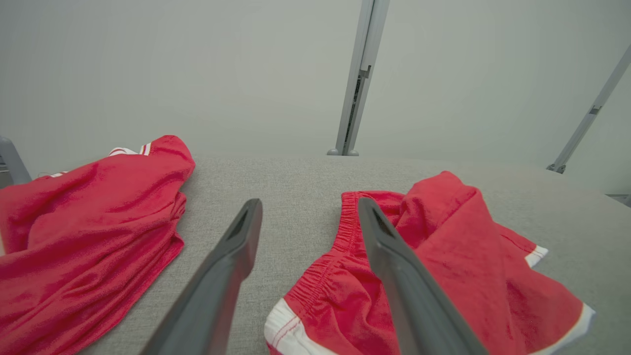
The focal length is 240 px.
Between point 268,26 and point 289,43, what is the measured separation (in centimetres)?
6.5

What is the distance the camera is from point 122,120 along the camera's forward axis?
0.662m

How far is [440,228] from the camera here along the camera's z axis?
19.0cm

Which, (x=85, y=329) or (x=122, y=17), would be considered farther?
(x=122, y=17)

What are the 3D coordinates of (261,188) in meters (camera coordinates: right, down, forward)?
(-0.070, 0.023, 0.323)

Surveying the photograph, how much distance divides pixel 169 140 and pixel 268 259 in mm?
240

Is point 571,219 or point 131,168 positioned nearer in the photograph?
point 131,168

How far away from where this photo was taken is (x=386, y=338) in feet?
0.441

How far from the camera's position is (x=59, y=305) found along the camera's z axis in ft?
0.463

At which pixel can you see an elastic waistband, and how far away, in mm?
(345, 231), 232 mm

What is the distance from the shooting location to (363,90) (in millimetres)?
733

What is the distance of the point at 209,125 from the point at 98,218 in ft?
1.896

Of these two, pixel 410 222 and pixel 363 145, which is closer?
pixel 410 222

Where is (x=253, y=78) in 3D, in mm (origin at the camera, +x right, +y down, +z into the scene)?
(-164, -251, 666)

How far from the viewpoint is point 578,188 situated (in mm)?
477

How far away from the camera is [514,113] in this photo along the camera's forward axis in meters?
0.862

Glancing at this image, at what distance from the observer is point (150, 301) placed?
17.7 centimetres

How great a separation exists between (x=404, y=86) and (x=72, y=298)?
81.3 centimetres
